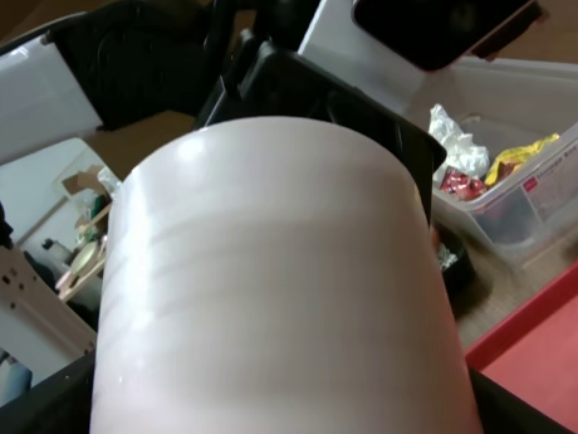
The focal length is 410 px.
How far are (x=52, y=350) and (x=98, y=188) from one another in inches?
75.21

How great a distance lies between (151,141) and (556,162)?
756 millimetres

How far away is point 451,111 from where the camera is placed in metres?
0.64

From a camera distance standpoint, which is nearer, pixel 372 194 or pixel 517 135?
pixel 372 194

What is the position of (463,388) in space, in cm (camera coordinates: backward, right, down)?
(-7.6, 3.2, 3.1)

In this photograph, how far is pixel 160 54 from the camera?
0.20 metres

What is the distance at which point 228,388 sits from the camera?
0.06 m

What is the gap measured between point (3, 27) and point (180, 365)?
965 millimetres

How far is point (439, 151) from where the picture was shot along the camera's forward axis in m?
0.18

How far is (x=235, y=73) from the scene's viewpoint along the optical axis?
0.458 ft

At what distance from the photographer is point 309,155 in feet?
0.24

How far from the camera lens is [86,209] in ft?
6.98

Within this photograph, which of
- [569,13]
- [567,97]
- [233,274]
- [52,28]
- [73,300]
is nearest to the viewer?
[233,274]

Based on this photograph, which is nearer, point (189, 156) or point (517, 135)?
point (189, 156)

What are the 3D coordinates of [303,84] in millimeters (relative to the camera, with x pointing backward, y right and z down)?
(-133, 5, -43)

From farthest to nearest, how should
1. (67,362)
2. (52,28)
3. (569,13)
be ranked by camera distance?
(569,13), (67,362), (52,28)

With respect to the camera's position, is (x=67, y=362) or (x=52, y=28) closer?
(x=52, y=28)

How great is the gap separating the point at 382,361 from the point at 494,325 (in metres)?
0.38

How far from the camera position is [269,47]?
0.13 metres

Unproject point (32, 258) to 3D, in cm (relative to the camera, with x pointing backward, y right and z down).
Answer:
(-218.0, -142.5, 23.0)

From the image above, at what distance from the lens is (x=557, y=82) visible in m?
0.43

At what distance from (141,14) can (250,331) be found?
0.611 feet

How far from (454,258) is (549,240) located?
9.0cm
